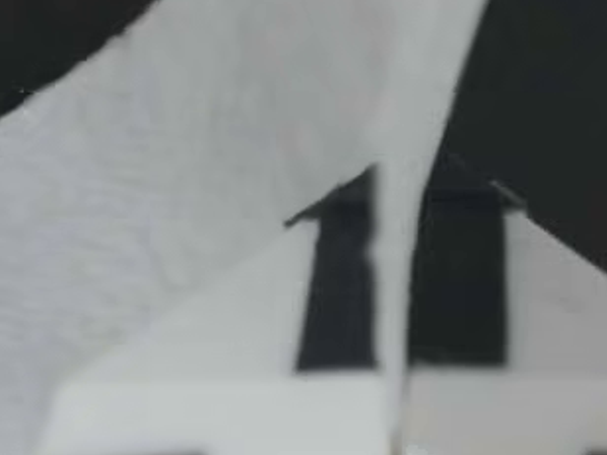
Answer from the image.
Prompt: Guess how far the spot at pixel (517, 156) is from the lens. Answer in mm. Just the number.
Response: 248

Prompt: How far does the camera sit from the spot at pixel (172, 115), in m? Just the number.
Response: 0.233

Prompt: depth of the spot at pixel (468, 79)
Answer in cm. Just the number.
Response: 25.3

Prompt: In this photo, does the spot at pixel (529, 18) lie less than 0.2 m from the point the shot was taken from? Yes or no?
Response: No.

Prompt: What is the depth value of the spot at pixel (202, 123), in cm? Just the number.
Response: 23.3

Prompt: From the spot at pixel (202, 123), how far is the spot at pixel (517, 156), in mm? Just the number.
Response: 63

